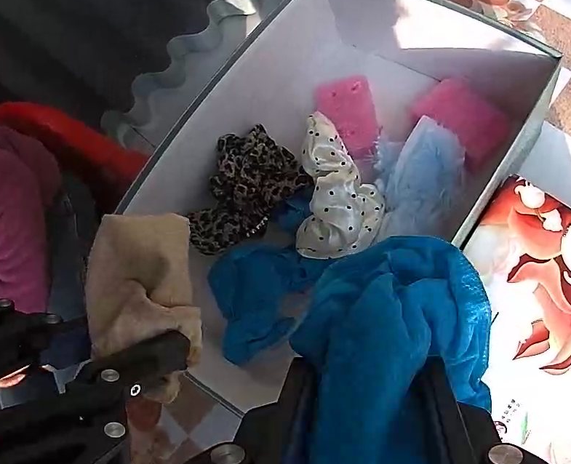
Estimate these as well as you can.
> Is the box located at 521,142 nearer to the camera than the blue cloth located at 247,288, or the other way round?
The box.
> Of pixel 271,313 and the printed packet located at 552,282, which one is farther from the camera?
Pixel 271,313.
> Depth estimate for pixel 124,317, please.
17.2cm.
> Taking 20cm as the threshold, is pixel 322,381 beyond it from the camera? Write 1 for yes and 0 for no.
0
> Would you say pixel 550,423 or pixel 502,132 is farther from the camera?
Pixel 502,132.
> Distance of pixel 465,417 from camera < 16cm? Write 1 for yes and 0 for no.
1
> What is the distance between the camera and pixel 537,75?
25.3cm.
